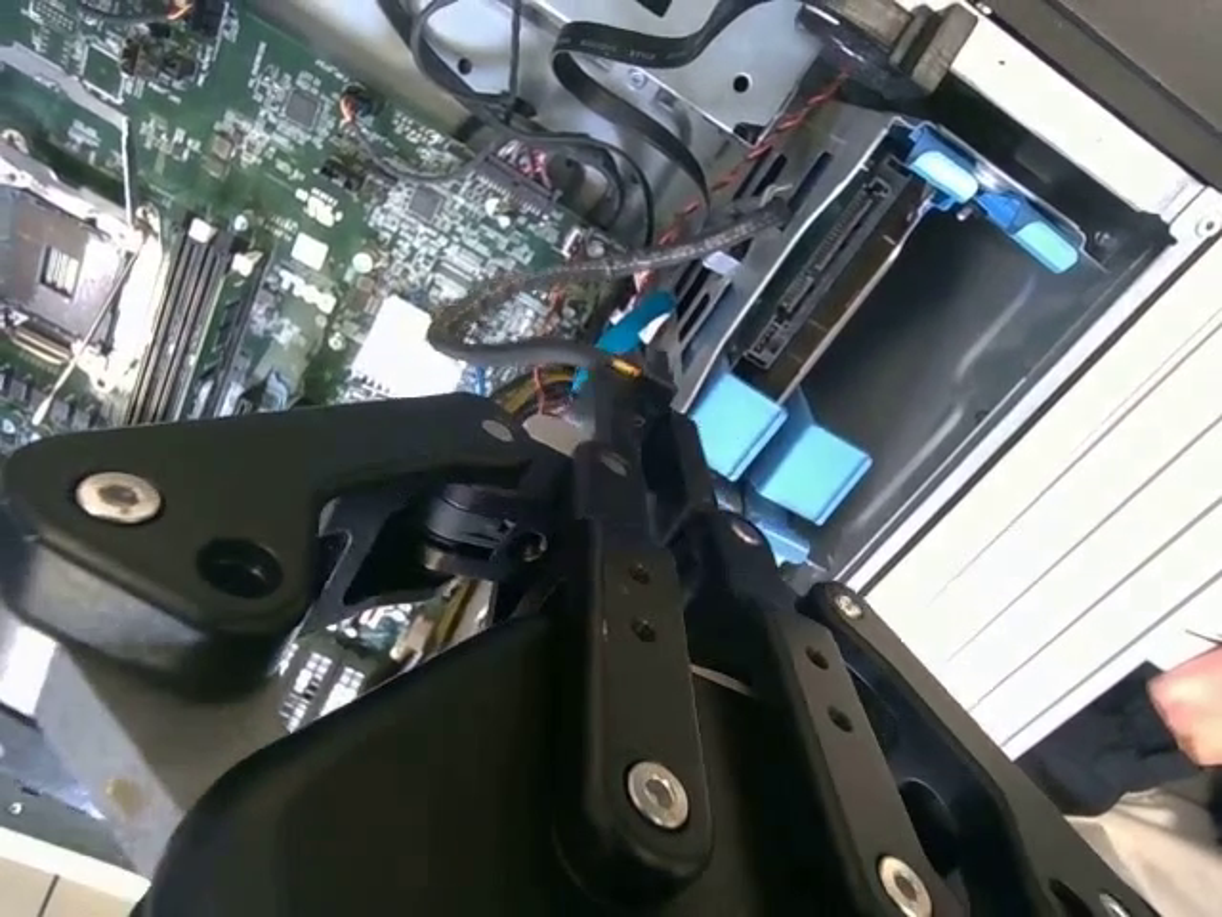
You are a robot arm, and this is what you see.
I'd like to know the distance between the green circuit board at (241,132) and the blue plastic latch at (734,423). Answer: About 24.6 centimetres
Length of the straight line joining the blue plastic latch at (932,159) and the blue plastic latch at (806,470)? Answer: About 8.7 centimetres
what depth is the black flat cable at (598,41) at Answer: About 17.5 centimetres
